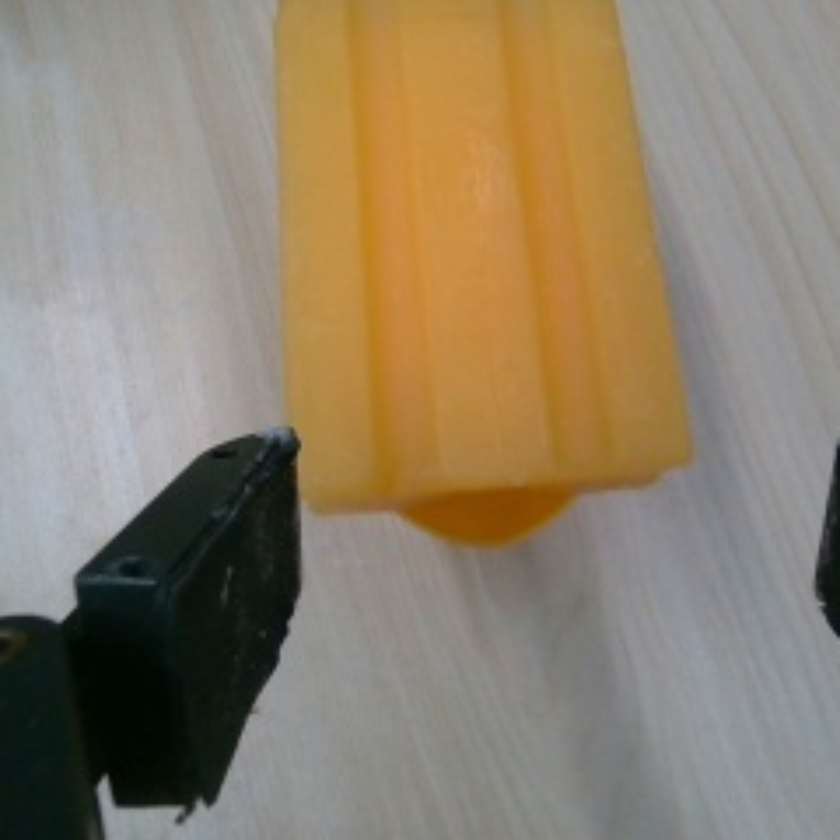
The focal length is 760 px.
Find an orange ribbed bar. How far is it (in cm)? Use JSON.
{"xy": [484, 376], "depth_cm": 13.6}
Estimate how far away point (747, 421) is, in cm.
22.8
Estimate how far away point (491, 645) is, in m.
0.206
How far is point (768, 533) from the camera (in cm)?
22.0
